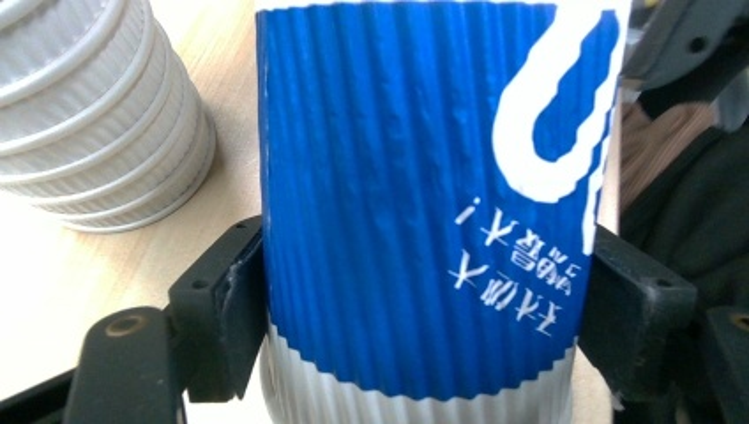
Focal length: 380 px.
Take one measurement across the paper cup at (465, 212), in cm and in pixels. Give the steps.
Actual span ≈ 5.2 cm
Opposite edges: (264, 212), (594, 212)
Span in pixels = 594 - 264 = 330 px
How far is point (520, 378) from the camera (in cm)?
6.0
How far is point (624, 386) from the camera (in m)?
0.067
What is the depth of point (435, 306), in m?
0.055
